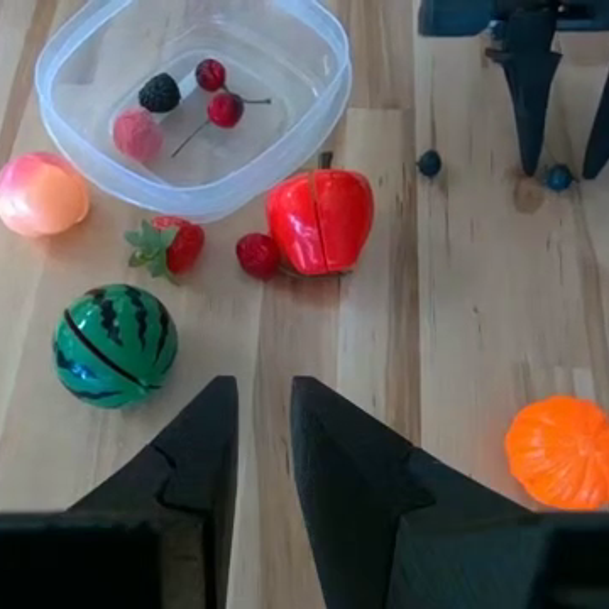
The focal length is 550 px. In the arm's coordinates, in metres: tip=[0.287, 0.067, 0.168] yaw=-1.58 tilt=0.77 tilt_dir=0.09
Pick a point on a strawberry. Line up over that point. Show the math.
Strawberry: pixel (170, 239)
Spot straight below the gripper: (281, 493)
Error right in the picture ≈ -0.054 m
Error up in the picture ≈ 0.133 m
Picture right, in the arm's axes = (cos(yaw), sin(yaw)) = (cos(-1.58), sin(-1.58)) = (-0.009, -1.000)
Picture up, in the arm's axes = (-sin(yaw), cos(yaw)) = (1.000, -0.009)
Move = error right × picture right + error up × picture up = -0.054 × (-0.009, -1.000) + 0.133 × (1.000, -0.009) = (0.133, 0.053) m
Target = tip + move = (0.287, 0.067) + (0.133, 0.053) = (0.420, 0.120) m
Length of the move = √(0.133² + 0.053²) = 0.143 m
Already lined up (within 0.02 m)? 0.143 ≥ 0.02, so no
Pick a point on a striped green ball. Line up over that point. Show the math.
Striped green ball: pixel (115, 337)
Spot straight below the gripper: (281, 493)
Error right in the picture ≈ -0.072 m
Error up in the picture ≈ 0.063 m
Picture right, in the arm's axes = (cos(yaw), sin(yaw)) = (cos(-1.58), sin(-1.58)) = (-0.009, -1.000)
Picture up, in the arm's axes = (-sin(yaw), cos(yaw)) = (1.000, -0.009)
Move = error right × picture right + error up × picture up = -0.072 × (-0.009, -1.000) + 0.063 × (1.000, -0.009) = (0.064, 0.071) m
Target = tip + move = (0.287, 0.067) + (0.064, 0.071) = (0.351, 0.138) m
Length of the move = √(0.064² + 0.071²) = 0.096 m
Already lined up (within 0.02 m)? 0.096 ≥ 0.02, so no
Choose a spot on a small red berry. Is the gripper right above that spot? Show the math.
Small red berry: pixel (256, 251)
Spot straight below the gripper: (281, 493)
Error right in the picture ≈ -0.007 m
Error up in the picture ≈ 0.127 m
Picture right, in the arm's axes = (cos(yaw), sin(yaw)) = (cos(-1.58), sin(-1.58)) = (-0.009, -1.000)
Picture up, in the arm's axes = (-sin(yaw), cos(yaw)) = (1.000, -0.009)
Move = error right × picture right + error up × picture up = -0.007 × (-0.009, -1.000) + 0.127 × (1.000, -0.009) = (0.127, 0.006) m
Target = tip + move = (0.287, 0.067) + (0.127, 0.006) = (0.414, 0.073) m
Length of the move = √(0.127² + 0.006²) = 0.127 m
Lined up (within 0.02 m)? 0.127 ≥ 0.02, so no
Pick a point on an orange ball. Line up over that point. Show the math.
Orange ball: pixel (41, 188)
Spot straight below the gripper: (281, 493)
Error right in the picture ≈ -0.126 m
Error up in the picture ≈ 0.162 m
Picture right, in the arm's axes = (cos(yaw), sin(yaw)) = (cos(-1.58), sin(-1.58)) = (-0.009, -1.000)
Picture up, in the arm's axes = (-sin(yaw), cos(yaw)) = (1.000, -0.009)
Move = error right × picture right + error up × picture up = -0.126 × (-0.009, -1.000) + 0.162 × (1.000, -0.009) = (0.163, 0.125) m
Target = tip + move = (0.287, 0.067) + (0.163, 0.125) = (0.450, 0.192) m
Length of the move = √(0.163² + 0.125²) = 0.205 m
Already lined up (within 0.02 m)? 0.205 ≥ 0.02, so no
